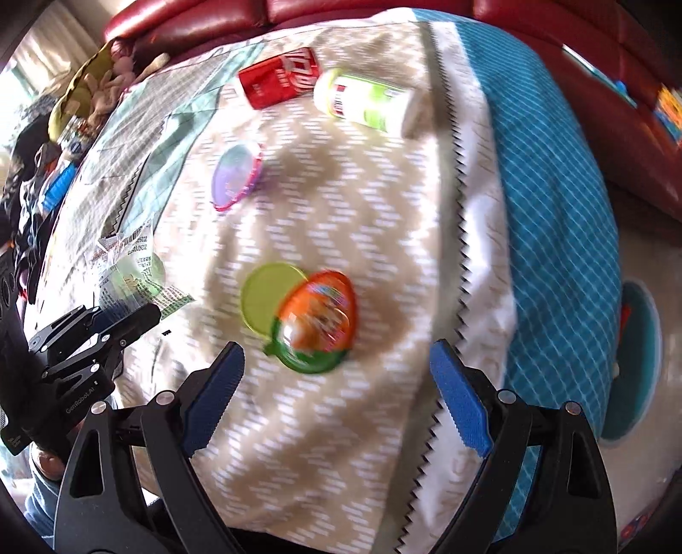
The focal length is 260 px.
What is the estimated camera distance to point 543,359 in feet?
0.449

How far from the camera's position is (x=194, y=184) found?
240 mm

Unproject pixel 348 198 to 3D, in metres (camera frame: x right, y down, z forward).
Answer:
(0.009, -0.061, 0.203)

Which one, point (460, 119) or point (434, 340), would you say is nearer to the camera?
point (434, 340)

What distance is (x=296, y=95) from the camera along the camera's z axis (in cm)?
25.0

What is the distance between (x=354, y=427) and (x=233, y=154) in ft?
0.810

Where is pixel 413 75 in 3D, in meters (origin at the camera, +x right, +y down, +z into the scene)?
(0.089, -0.233, 0.231)

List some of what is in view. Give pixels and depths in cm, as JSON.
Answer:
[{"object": "egg-shaped capsule", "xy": [318, 322], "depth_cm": 15.0}]

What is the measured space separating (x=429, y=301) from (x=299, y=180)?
145mm

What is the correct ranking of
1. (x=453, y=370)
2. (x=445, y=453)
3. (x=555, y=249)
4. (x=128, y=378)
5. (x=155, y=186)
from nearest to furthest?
(x=453, y=370)
(x=445, y=453)
(x=555, y=249)
(x=128, y=378)
(x=155, y=186)

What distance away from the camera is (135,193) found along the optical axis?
0.259 metres

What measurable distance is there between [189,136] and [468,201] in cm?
33.9

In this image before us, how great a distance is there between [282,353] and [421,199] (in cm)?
15.0

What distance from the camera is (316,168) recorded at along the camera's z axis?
0.217 m

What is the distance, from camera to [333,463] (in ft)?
0.474

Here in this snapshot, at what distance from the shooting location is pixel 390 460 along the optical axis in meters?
0.138

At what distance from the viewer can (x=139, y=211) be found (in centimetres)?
24.7

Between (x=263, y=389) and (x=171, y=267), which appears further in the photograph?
(x=171, y=267)
